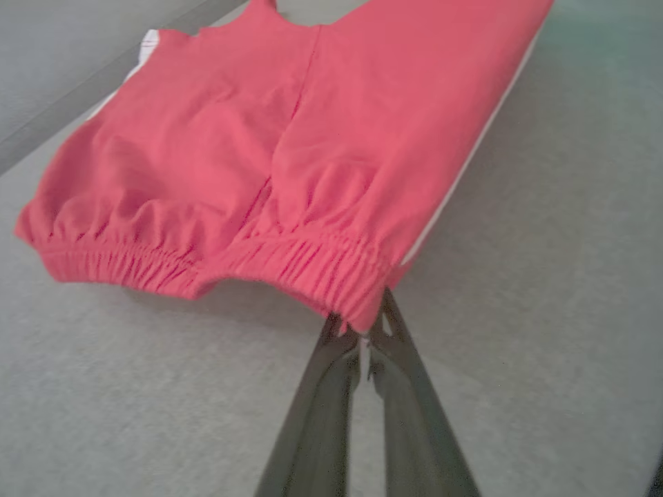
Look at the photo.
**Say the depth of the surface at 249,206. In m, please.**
0.182

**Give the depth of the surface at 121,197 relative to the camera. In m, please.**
0.193

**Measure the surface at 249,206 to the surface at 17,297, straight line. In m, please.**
0.158

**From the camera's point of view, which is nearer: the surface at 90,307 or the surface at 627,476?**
surface at 627,476

